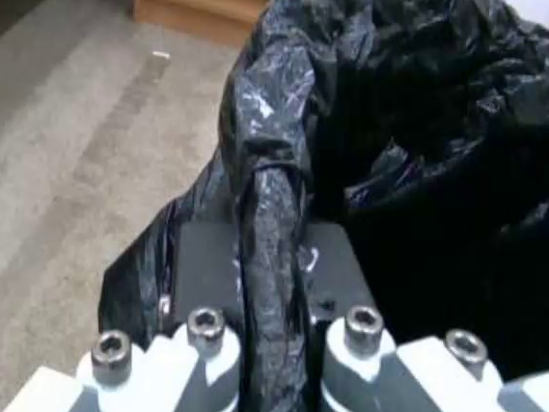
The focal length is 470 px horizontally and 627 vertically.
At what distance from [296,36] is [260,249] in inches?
2.33

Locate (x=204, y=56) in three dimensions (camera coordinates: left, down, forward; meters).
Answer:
(0.163, -0.256, 1.070)

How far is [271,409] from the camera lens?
0.090 meters

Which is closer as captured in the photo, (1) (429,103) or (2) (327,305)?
(2) (327,305)

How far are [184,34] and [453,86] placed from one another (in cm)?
101.9

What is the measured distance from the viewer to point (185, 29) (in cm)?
112.8

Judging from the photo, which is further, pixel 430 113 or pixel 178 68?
pixel 178 68

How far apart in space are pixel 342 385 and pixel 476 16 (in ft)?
0.452

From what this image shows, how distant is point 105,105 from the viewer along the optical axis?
0.852 meters

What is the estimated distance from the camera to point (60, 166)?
70.9 cm

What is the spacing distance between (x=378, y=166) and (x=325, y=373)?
0.108 meters

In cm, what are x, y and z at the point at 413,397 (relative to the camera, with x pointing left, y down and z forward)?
(-2.2, 2.3, 7.9)

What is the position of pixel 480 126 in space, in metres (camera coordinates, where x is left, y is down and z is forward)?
(-0.080, -0.023, 0.197)

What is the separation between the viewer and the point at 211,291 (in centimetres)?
10.0

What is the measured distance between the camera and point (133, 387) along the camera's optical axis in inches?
3.03

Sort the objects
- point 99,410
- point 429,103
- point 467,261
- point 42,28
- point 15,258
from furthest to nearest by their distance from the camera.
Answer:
point 42,28 > point 15,258 > point 467,261 > point 429,103 > point 99,410

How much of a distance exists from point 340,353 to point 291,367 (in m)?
0.010

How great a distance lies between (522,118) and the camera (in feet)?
0.659

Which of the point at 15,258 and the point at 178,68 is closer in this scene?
the point at 15,258

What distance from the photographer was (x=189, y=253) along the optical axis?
0.110m

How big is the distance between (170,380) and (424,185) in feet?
0.474

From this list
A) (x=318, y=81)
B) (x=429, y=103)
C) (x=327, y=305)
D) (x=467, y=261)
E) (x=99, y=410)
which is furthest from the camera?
(x=467, y=261)

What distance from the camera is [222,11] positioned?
3.619 ft
